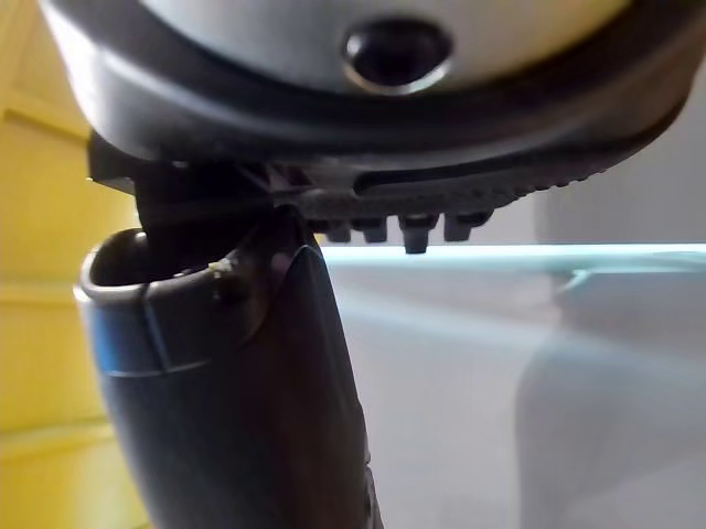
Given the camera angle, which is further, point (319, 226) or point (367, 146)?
point (319, 226)

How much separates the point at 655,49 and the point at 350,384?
0.236 feet

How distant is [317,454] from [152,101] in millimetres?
63

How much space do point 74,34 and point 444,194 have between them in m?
0.057

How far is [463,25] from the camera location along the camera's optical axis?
0.038 metres

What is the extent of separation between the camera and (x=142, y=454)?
0.056 metres

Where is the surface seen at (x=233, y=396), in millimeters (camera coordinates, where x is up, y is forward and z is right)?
(-20, 54, -20)

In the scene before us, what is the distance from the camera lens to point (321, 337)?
6.3cm

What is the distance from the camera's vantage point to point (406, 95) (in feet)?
0.143

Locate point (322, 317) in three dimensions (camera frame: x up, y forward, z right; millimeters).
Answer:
(-9, 64, -7)

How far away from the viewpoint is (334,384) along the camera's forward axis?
0.065 metres

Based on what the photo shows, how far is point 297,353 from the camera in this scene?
5.9cm

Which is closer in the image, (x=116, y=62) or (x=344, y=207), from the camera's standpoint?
(x=116, y=62)

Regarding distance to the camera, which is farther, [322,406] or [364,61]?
[322,406]

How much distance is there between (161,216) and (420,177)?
0.043 m

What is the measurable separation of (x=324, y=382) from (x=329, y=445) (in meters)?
0.012

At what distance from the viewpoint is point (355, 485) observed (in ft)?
0.232

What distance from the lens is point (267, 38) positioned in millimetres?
39

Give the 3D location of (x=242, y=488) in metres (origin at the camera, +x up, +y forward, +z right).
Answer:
(-0.037, 0.056, -0.020)

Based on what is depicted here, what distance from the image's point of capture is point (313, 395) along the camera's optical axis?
0.061 metres

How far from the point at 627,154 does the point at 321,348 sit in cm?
6.3
